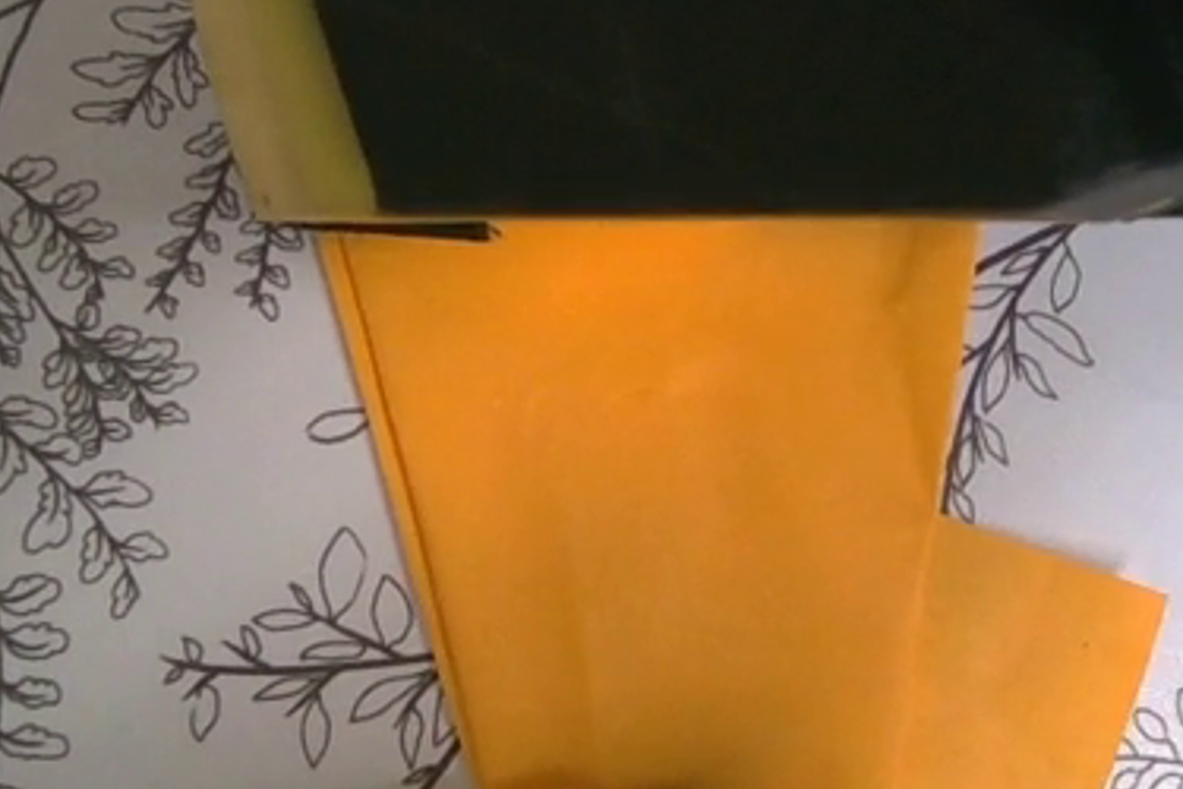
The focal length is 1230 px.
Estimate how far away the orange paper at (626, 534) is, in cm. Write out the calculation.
Real span ≈ 4.3 cm
Opposite edges: (405, 534), (932, 534)
Span in pixels = 932 - 405 = 527 px
Depth = focal length * real span / span in pixels = 1230 * 4.3 / 527 = 10.0 cm
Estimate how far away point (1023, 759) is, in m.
0.101
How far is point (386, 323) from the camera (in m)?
0.098
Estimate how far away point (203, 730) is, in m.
0.092
